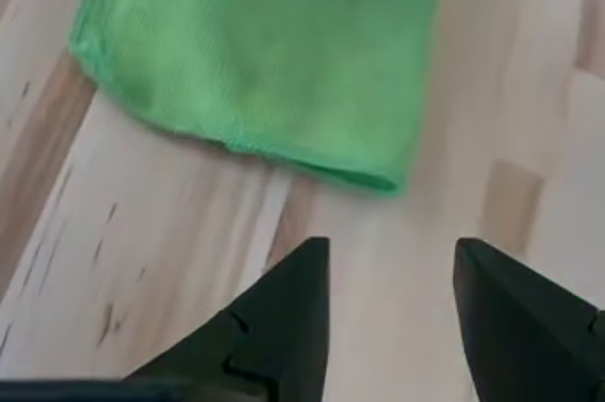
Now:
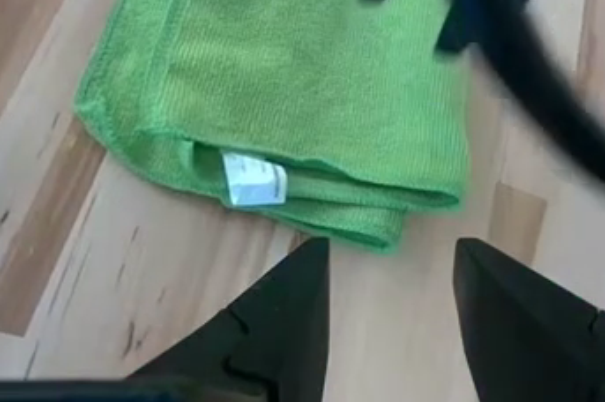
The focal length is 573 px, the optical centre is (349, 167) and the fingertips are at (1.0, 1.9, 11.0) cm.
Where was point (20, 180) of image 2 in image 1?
out of view
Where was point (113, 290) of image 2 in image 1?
[90, 268]
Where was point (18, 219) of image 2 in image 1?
out of view
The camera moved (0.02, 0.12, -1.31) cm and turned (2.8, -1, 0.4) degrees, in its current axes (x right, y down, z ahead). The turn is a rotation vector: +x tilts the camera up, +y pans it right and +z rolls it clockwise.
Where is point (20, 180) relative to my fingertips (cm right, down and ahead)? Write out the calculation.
Same point in image 1: out of view, so can't triangulate
Estimated depth ≈ 22.8 cm
Right of the camera = (x - centre x) · depth / focal length = (20 - 349) · 22.8 / 573 = -13.1 cm
Down from the camera = (y - centre y) · depth / focal length = (180 - 167) · 22.8 / 573 = 0.5 cm
From the fingertips = (right, down, depth) - fingertips = (-13.1, 0.5, 22.8) - (1.0, 1.9, 11.0) = (-14.1, -1.4, 11.8) cm
Between the fingers? no
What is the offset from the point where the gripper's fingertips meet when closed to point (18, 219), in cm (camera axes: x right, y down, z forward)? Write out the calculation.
Same point in image 1: out of view, so can't triangulate
Estimated depth ≈ 22.4 cm
Right of the camera ≈ -13.1 cm
Down from the camera ≈ 2.1 cm
From the fingertips = (right, down, depth) - fingertips = (-13.1, 2.1, 22.4) - (1.0, 1.9, 11.0) = (-14.1, 0.2, 11.4) cm
Between the fingers? no
